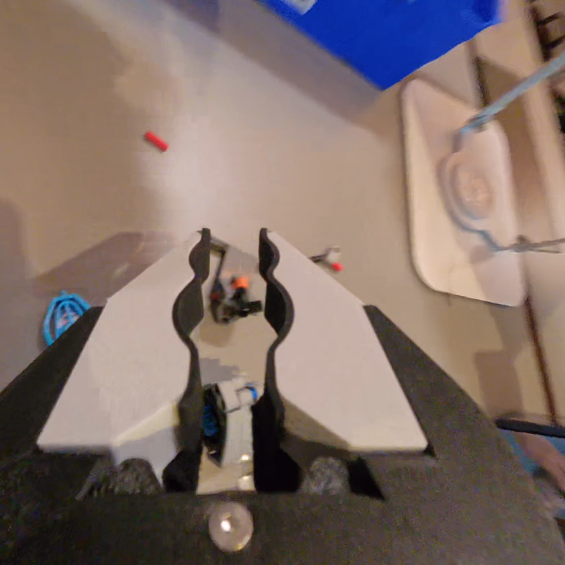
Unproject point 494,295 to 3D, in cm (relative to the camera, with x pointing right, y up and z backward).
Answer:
(20.9, -1.2, -40.6)

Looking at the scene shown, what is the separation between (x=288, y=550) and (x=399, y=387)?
0.127 ft

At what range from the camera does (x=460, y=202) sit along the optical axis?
0.395m

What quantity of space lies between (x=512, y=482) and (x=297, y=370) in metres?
0.038

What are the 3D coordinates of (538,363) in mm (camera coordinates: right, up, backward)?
(261, -83, -430)

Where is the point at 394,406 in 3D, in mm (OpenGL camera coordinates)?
(20, -23, -74)

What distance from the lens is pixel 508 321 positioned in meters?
0.416

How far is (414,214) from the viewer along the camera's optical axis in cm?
36.2

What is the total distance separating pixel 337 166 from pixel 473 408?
0.277 m

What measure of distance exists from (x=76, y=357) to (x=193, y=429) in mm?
29

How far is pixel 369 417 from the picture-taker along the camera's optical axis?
2.81 inches

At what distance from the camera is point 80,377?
71mm

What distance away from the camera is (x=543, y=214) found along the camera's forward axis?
504mm

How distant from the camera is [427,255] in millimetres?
361

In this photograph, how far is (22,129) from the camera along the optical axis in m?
0.190

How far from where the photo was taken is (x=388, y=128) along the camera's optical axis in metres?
0.373
